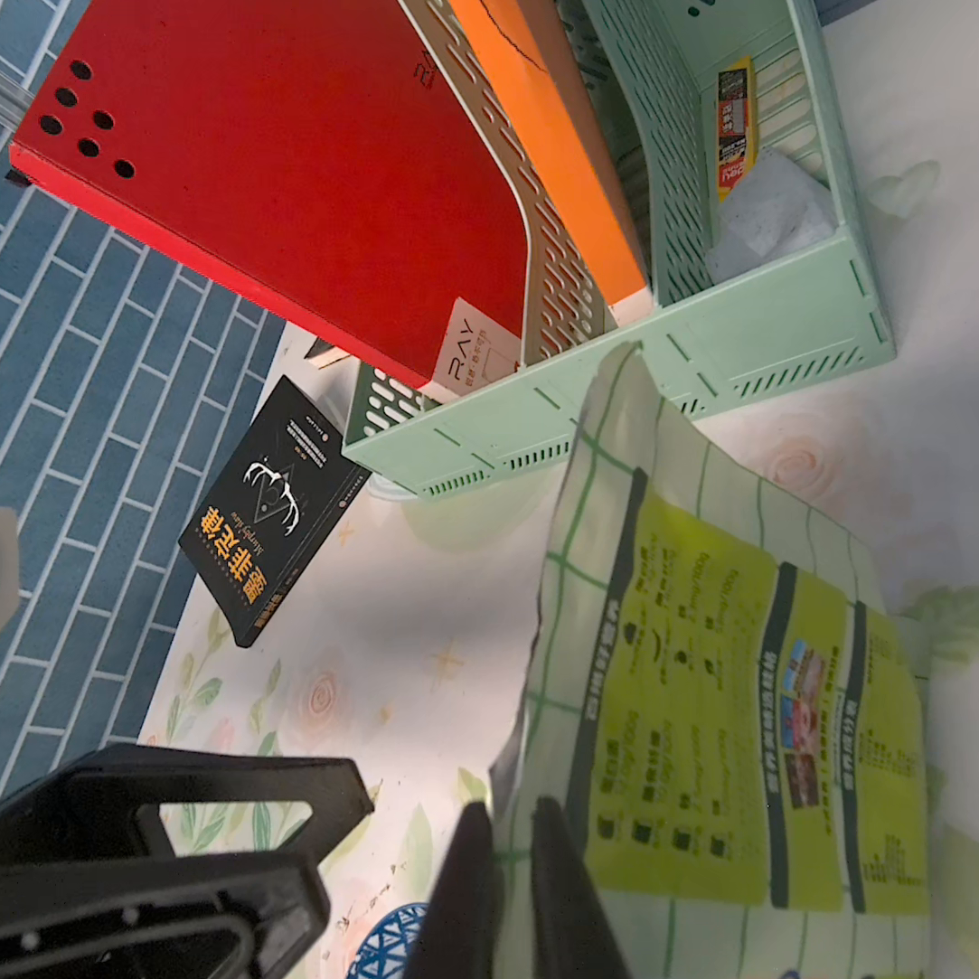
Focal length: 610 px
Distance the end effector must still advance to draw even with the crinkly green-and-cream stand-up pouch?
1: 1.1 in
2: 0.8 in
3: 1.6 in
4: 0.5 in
3

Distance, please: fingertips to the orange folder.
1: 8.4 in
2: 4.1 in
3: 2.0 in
1

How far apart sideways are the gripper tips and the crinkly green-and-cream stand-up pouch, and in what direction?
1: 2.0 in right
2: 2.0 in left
1

